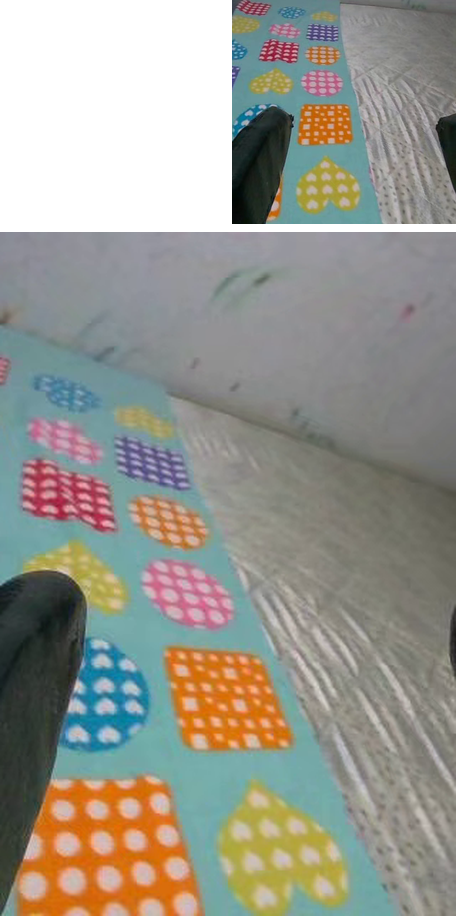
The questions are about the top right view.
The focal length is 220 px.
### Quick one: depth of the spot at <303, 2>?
110.2 centimeters.

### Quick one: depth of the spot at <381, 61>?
82.5 centimeters.

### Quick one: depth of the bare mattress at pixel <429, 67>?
82.6 centimeters.

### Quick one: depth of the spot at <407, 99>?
68.0 centimeters.

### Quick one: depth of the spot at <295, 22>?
94.6 centimeters.

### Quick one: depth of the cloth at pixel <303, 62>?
75.9 centimeters.

